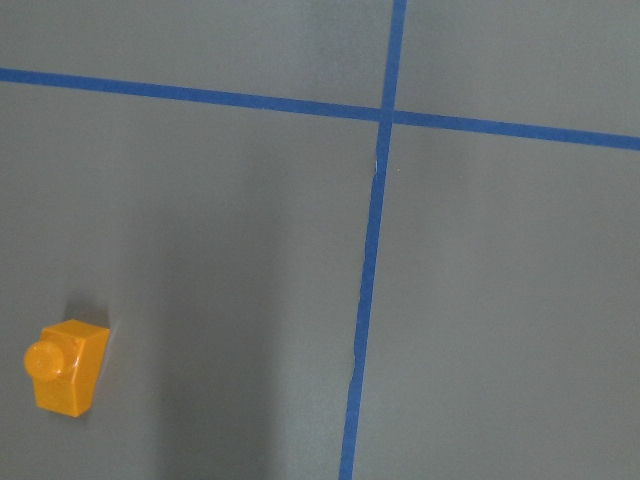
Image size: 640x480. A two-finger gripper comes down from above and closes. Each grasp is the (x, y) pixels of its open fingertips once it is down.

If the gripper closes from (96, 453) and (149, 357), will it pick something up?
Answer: No

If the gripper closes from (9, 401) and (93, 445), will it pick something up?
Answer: No

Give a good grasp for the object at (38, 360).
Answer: [[16, 376], [120, 359]]

